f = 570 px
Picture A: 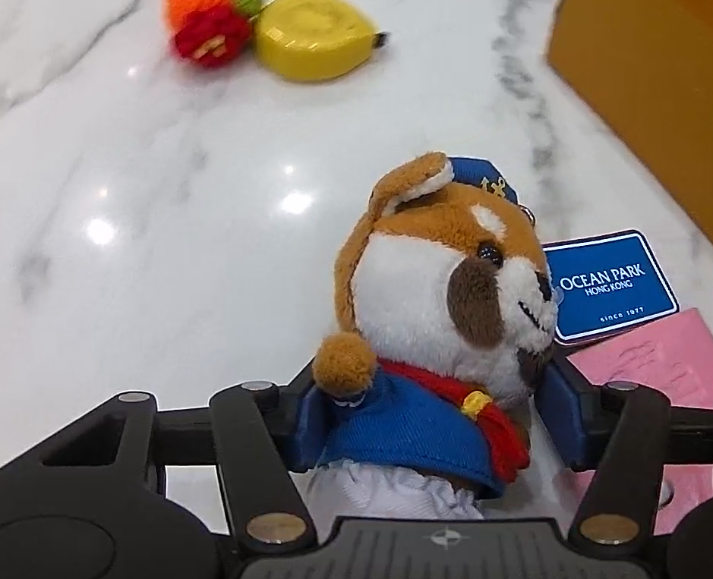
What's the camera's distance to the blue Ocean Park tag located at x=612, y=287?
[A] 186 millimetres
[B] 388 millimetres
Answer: A
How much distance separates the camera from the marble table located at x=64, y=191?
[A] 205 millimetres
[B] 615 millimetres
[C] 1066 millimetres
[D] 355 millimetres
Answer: A
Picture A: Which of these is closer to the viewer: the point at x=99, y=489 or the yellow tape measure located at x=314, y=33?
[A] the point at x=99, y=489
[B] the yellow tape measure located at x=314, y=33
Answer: A
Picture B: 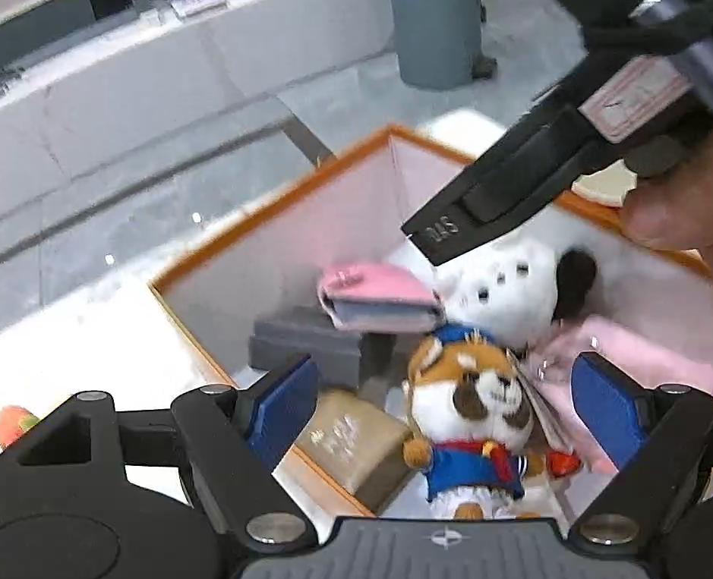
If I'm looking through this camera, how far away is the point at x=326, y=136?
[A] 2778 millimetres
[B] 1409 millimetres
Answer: B
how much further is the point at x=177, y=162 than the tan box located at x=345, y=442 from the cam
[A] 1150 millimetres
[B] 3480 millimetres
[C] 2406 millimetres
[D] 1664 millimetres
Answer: A
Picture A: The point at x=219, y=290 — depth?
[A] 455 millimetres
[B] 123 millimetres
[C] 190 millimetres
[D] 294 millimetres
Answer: C
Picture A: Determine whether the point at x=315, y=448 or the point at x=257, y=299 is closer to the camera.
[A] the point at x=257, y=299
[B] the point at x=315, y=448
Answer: B
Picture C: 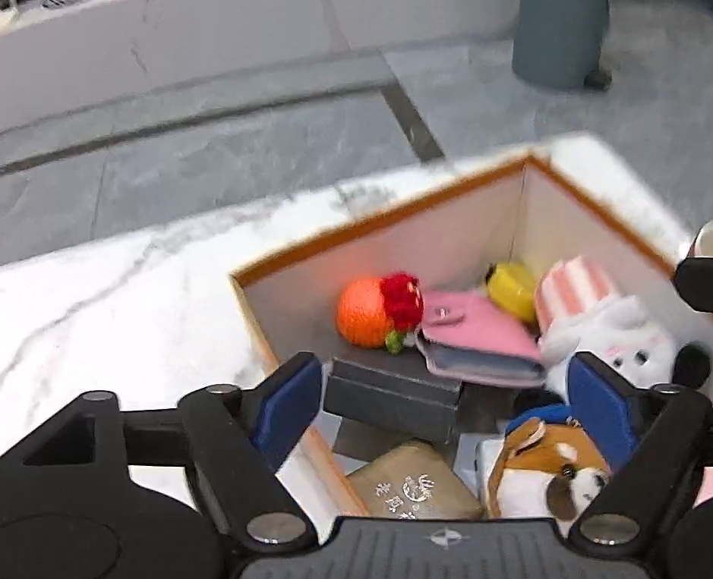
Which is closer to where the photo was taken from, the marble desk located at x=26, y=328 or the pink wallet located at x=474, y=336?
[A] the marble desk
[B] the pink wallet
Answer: B
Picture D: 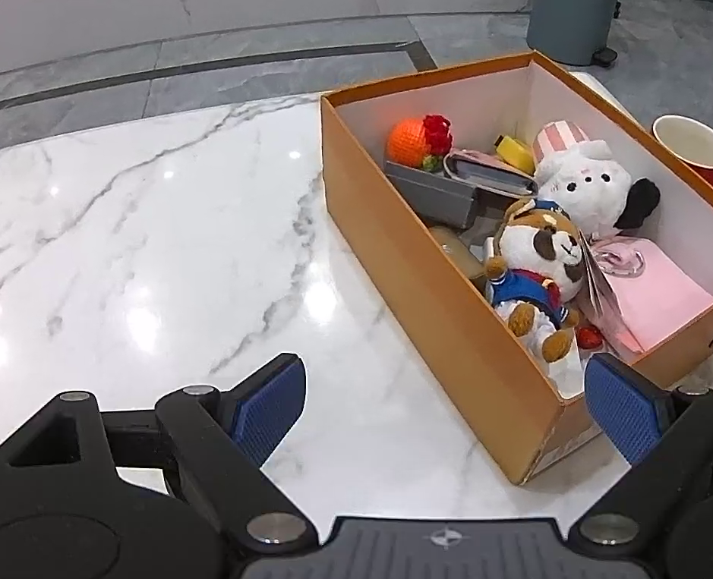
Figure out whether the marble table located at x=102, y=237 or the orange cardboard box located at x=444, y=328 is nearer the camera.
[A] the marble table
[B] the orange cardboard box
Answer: B
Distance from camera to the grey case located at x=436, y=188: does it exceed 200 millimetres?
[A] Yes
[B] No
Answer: A
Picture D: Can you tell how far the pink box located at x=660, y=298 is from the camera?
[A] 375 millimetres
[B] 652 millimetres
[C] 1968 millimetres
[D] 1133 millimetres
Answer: A
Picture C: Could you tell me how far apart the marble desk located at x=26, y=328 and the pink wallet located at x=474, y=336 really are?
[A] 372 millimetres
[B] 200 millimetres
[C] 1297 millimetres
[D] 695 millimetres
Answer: A
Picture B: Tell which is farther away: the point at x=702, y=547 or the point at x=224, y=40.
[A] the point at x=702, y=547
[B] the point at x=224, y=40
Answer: B
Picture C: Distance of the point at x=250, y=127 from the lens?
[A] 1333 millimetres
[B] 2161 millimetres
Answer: A
